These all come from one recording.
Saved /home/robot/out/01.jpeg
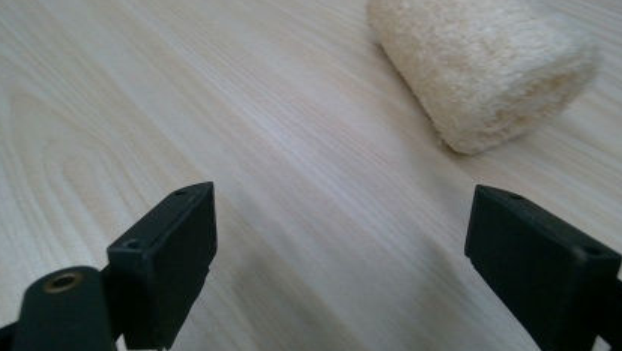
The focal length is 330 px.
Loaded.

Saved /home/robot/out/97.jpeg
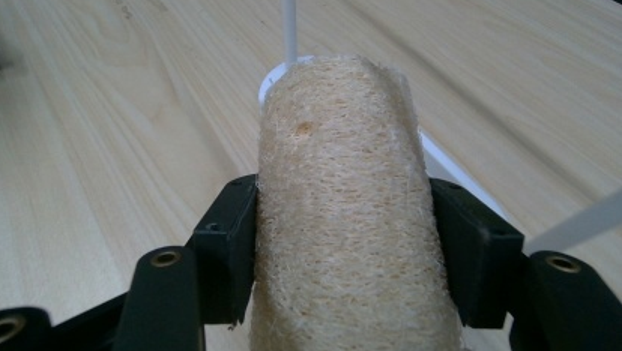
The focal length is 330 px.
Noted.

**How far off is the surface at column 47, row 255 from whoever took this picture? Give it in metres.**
approx. 0.157 metres

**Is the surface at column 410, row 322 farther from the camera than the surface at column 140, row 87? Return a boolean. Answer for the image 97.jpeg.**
false

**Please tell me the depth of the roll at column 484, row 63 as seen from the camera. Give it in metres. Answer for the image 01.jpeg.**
approx. 0.096 metres

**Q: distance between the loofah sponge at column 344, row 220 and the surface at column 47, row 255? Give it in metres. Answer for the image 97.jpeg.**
approx. 0.163 metres

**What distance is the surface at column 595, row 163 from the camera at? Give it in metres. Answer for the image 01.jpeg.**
approx. 0.129 metres

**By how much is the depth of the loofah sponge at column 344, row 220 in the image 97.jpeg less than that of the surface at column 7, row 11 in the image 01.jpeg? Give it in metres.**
0.104 metres

